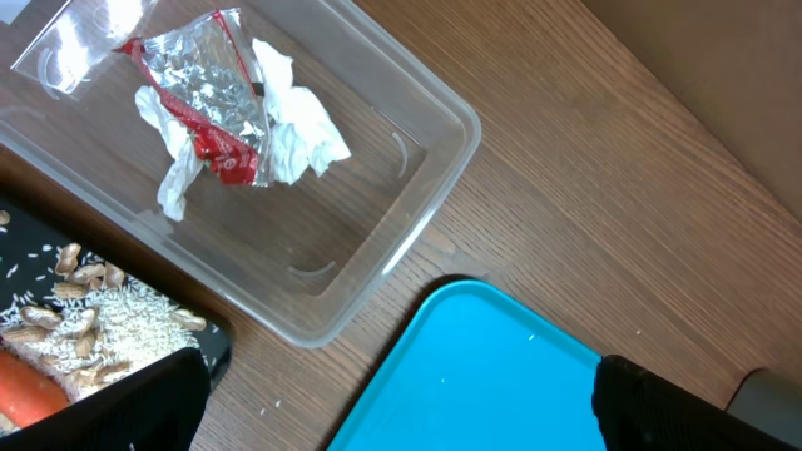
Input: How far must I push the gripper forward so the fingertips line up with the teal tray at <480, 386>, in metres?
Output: about 0.194 metres
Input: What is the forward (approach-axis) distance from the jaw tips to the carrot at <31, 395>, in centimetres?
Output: about 13.2 centimetres
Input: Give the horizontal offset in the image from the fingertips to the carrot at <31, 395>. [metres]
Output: 0.261 metres left
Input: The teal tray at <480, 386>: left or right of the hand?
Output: right
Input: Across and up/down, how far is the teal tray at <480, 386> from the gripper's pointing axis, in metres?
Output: 0.070 metres right; 0.218 metres down
